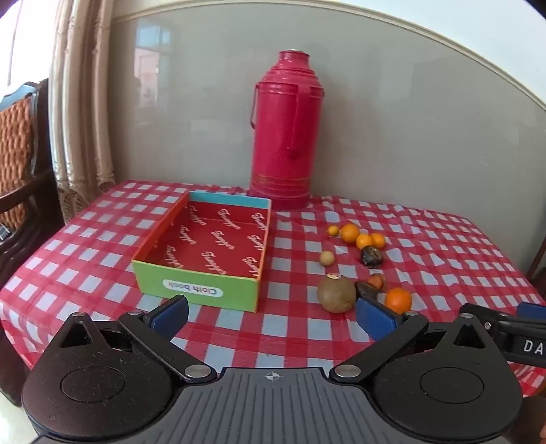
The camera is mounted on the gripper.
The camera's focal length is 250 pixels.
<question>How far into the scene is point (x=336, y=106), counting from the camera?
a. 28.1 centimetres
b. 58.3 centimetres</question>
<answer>b</answer>
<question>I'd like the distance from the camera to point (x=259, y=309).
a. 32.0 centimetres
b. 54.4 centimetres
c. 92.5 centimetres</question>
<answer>a</answer>
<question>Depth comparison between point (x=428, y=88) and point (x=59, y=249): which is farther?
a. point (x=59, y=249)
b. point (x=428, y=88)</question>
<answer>b</answer>
